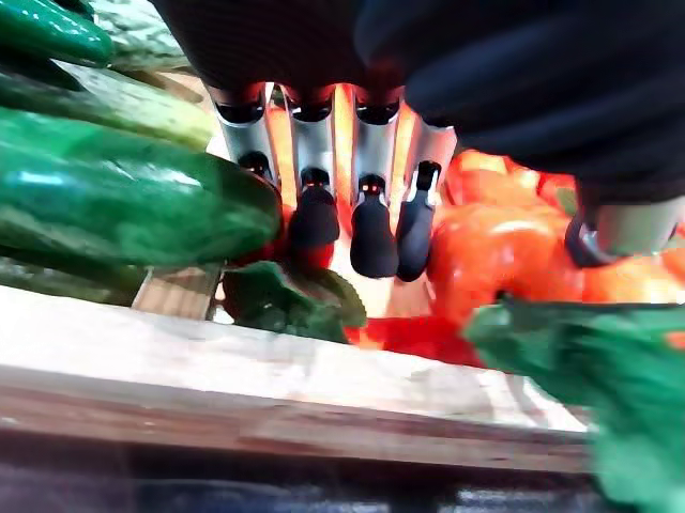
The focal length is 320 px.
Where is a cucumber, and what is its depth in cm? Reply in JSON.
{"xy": [99, 192], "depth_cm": 7.5}
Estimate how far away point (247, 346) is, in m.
0.086
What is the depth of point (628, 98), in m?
0.045
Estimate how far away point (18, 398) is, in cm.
7.2
